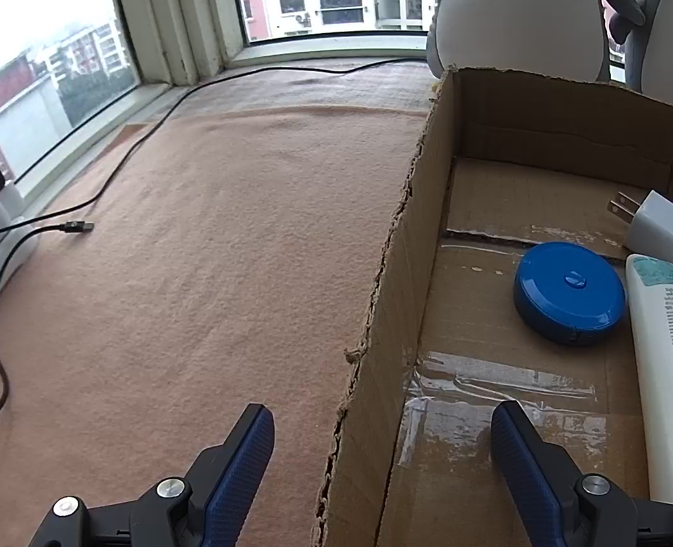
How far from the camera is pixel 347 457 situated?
0.07m

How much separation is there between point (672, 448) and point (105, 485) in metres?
0.20

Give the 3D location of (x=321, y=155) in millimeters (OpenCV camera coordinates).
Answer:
(-12, -82, 262)

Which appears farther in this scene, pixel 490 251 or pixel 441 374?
pixel 490 251

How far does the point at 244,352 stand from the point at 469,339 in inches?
3.60

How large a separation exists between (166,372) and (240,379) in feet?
0.12

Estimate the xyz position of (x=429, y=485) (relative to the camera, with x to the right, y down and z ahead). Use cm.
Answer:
(2.8, 6.6, 10.6)

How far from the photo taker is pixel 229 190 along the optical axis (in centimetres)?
24.9

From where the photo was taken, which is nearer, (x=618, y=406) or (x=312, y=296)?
(x=618, y=406)

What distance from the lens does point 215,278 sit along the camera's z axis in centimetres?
19.2

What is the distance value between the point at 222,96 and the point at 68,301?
301 mm

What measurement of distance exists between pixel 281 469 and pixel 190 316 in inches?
3.48

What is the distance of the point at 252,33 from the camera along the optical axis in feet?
1.59

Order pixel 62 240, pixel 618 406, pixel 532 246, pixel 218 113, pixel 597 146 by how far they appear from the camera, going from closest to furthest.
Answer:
pixel 618 406 < pixel 532 246 < pixel 597 146 < pixel 62 240 < pixel 218 113

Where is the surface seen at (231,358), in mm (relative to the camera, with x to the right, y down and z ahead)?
(-45, 35, 158)

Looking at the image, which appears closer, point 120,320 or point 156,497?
point 156,497

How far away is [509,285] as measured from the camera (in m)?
0.16

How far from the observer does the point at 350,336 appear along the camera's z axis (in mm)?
156

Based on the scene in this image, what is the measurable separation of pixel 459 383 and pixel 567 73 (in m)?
0.30

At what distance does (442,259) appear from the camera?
17.2 cm

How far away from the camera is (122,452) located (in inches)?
5.23

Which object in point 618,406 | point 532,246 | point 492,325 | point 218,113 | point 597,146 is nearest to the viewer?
point 618,406

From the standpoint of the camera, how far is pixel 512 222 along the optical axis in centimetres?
17.9
